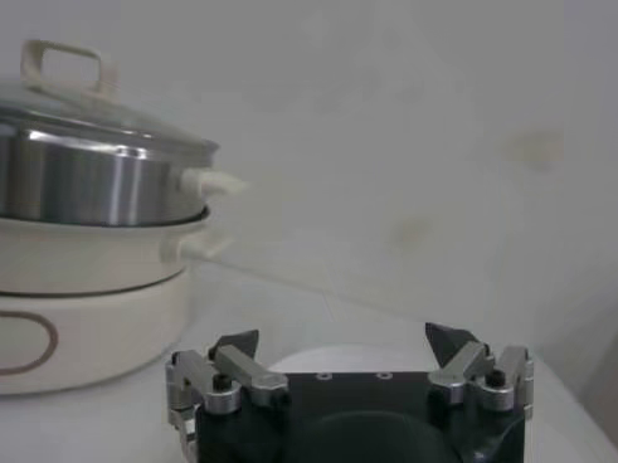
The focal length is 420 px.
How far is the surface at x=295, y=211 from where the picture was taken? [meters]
The surface at x=295, y=211 sits about 0.708 m away.
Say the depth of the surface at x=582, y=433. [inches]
The depth is 17.9 in.
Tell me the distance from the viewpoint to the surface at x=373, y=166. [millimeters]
Looks like 674 mm.
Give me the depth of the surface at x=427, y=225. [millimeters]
Its depth is about 679 mm.
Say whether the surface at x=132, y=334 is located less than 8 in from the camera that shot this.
no
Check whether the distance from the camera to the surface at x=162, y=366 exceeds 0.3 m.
yes
